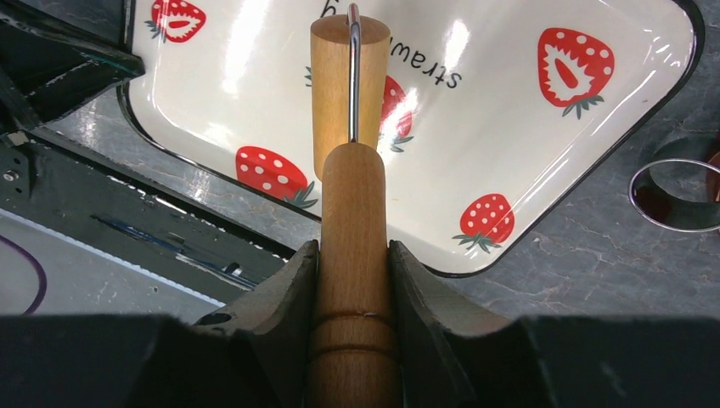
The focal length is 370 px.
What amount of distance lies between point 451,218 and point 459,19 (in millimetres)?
167

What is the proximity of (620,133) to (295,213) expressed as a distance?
0.276 m

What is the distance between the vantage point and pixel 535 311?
400 millimetres

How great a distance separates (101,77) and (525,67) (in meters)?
0.297

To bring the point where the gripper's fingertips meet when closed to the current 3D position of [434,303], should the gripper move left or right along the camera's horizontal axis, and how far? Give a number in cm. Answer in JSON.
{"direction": "right", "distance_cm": 1.8}

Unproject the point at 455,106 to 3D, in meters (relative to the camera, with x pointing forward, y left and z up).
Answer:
(0.275, -0.073, 0.074)

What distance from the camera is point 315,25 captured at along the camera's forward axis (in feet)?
0.572

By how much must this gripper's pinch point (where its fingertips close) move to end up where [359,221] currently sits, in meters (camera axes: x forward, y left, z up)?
(-0.019, -0.002, 0.011)

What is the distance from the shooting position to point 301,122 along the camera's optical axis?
0.298m

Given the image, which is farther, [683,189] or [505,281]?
[505,281]

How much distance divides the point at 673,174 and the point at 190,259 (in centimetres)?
46.3

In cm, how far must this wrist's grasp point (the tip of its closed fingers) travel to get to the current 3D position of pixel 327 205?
2.2

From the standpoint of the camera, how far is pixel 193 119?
0.309 meters

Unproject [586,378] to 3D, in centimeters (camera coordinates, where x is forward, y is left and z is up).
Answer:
(3.1, -1.9, -1.5)

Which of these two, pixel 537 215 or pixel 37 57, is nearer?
pixel 37 57

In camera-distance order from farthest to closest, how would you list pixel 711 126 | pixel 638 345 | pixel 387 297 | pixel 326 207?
pixel 711 126 > pixel 326 207 > pixel 387 297 > pixel 638 345

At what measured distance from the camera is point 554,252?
1.146 feet

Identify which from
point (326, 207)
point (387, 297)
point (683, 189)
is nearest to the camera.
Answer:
point (387, 297)

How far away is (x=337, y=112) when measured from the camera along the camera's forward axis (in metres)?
0.188

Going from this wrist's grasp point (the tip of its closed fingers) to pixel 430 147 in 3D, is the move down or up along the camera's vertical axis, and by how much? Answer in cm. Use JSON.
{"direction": "up", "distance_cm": 6.4}

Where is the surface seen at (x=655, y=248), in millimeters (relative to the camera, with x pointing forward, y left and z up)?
(332, -273, -39)

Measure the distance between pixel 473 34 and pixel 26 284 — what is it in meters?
0.602

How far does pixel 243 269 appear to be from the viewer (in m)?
0.413

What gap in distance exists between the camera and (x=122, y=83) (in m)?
0.273

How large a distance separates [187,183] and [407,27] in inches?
9.66

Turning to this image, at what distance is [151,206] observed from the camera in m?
0.375

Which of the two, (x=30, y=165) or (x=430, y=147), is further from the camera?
(x=30, y=165)
